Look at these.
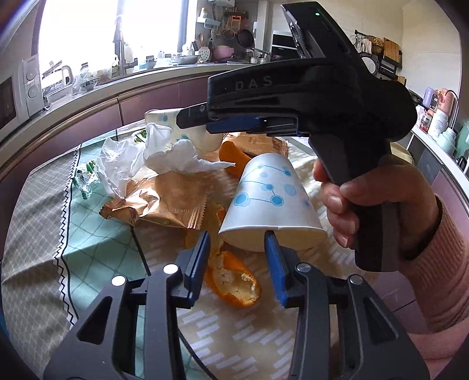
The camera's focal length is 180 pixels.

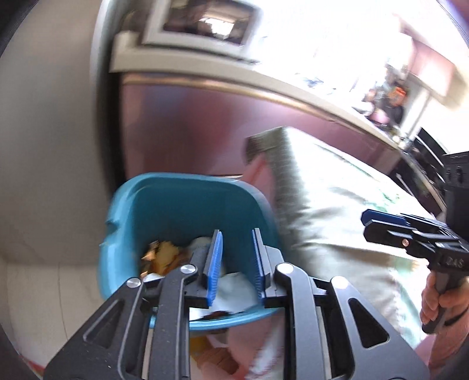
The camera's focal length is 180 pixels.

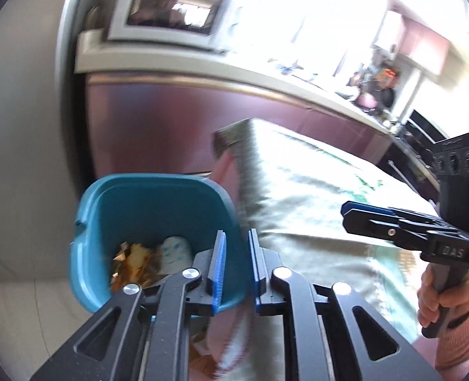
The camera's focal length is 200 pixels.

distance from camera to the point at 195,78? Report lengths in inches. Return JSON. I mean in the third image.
{"result_in": 15.7}
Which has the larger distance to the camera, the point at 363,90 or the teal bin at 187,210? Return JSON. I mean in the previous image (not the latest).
{"result": "point at 363,90"}
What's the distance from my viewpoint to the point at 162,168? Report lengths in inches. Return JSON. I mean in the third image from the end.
{"result_in": 6.3}
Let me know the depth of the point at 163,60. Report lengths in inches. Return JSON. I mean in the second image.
{"result_in": 10.9}
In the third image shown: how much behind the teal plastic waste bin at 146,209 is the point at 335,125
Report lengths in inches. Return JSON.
{"result_in": 22.1}
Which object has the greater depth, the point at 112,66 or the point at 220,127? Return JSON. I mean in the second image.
{"result": "point at 220,127"}
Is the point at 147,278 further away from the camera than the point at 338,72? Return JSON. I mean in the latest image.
{"result": false}
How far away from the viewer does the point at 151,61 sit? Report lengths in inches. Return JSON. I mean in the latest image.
{"result_in": 12.4}
